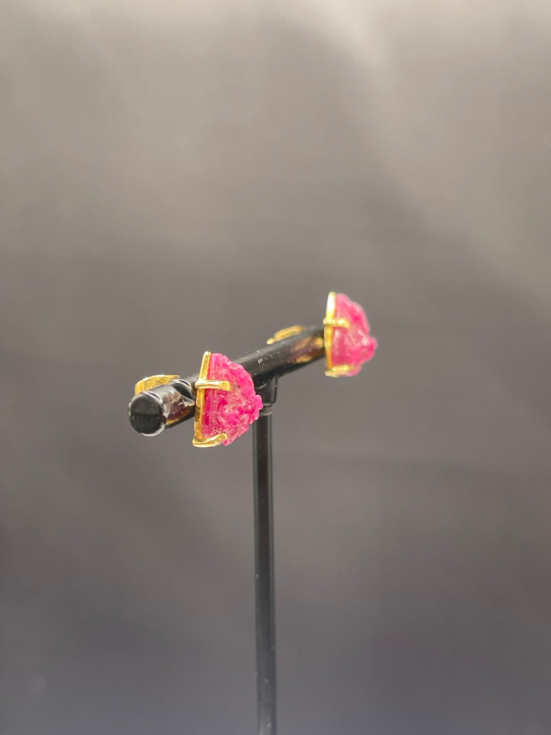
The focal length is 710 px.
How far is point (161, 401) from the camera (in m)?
0.092
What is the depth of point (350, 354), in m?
0.140
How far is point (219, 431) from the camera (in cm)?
10.1
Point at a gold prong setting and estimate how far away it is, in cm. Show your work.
Pixel: (200, 404)
Opposite edges: (205, 447), (207, 352)
Size in the image = sqrt((207 - 205)^2 + (447 - 352)^2) = 95 px
Actual size ≈ 1.3 cm
Distance from the camera = focal length * actual size / size in the image = 710 * 1.3 / 95 = 9.7 cm
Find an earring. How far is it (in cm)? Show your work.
Pixel: (223, 401)
Opposite edges: (217, 445), (225, 355)
Size in the image = sqrt((225 - 217)^2 + (445 - 355)^2) = 90 px
Actual size ≈ 1.3 cm
Distance from the camera = focal length * actual size / size in the image = 710 * 1.3 / 90 = 10.3 cm
